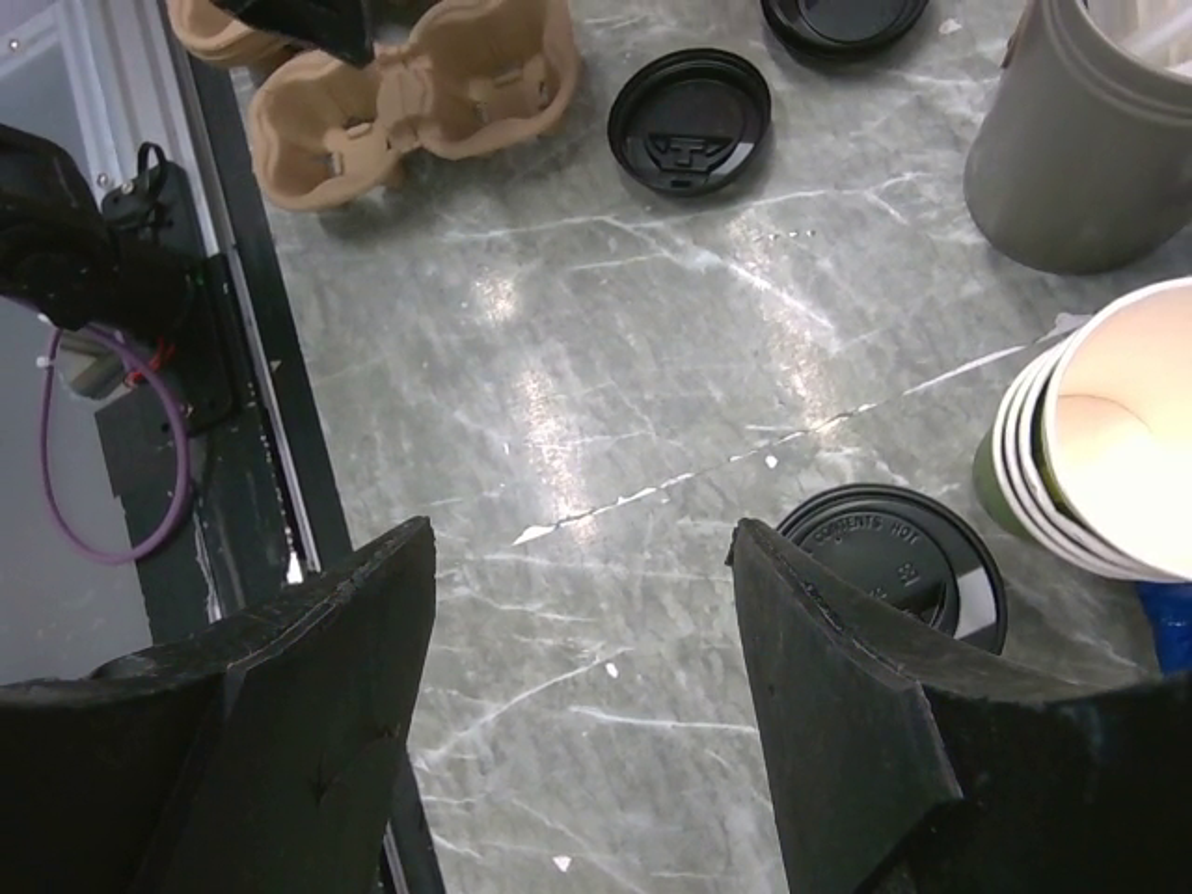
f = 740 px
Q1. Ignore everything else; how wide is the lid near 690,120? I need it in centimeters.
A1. 9.0

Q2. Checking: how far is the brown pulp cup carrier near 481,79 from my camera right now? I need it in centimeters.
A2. 46.6

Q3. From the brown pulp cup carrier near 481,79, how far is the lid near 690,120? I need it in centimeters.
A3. 14.3

